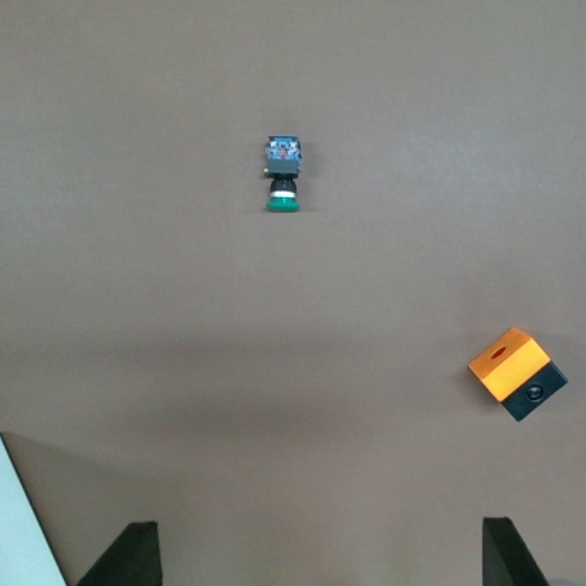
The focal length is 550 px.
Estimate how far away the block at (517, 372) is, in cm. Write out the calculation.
Real size ≈ 8.6 cm
Edges: (493, 344), (543, 402)
Size in the image = sqrt((543 - 493)^2 + (402 - 344)^2) = 77 px
Depth = focal length * real size / size in the image = 550 * 8.6 / 77 = 61.4 cm
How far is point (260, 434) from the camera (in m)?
0.68
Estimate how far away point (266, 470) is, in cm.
69.0
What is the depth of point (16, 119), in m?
0.62
